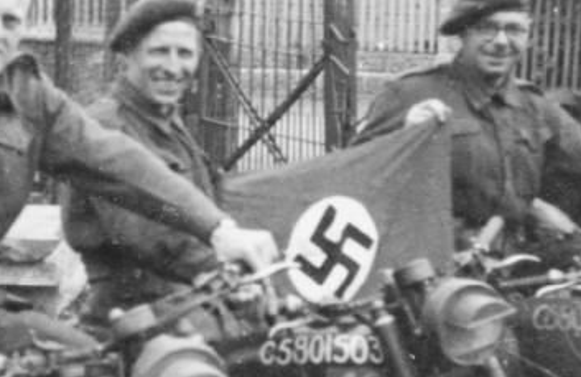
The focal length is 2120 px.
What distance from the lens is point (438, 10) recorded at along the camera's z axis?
22898 millimetres

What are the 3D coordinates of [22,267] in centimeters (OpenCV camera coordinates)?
(-103, 30, 813)

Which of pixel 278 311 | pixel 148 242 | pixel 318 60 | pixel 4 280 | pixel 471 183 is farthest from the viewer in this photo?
pixel 318 60

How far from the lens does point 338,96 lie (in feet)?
39.2

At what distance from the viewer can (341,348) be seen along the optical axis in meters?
5.57

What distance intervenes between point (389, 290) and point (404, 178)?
131 centimetres

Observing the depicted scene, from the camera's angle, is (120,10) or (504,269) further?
(120,10)

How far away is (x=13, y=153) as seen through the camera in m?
5.02

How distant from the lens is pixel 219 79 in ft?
40.9

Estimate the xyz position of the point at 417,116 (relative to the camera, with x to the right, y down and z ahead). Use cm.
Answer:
(39, -22, 655)

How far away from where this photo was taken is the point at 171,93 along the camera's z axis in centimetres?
607

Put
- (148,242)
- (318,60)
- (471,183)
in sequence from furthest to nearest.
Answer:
(318,60) > (471,183) > (148,242)

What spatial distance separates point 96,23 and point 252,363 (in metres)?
7.73

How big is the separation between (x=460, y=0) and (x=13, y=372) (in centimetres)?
298

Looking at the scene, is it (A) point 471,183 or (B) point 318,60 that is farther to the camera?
(B) point 318,60

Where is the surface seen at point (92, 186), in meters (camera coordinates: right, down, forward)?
(-0.48, 0.00, 5.15)

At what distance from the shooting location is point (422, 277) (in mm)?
5103

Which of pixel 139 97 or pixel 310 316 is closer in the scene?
pixel 310 316

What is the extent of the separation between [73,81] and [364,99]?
11.0m

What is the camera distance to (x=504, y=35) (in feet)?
22.2

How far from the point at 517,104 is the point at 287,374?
158 centimetres

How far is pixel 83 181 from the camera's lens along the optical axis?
5.16m

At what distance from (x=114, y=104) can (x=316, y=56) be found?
662cm
